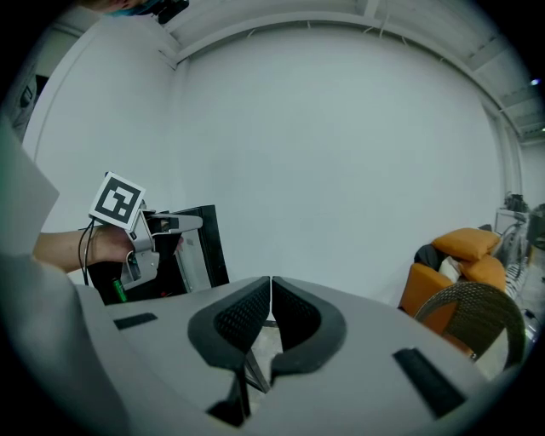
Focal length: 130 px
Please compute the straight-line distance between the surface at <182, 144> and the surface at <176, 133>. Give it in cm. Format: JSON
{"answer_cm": 14.6}
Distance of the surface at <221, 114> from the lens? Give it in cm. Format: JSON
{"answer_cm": 72.6}
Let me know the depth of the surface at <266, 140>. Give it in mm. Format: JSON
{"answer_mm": 701}
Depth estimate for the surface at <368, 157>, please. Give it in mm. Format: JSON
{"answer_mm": 608}
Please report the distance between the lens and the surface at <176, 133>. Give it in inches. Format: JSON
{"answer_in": 31.2}
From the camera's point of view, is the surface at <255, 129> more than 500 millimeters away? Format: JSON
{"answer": true}
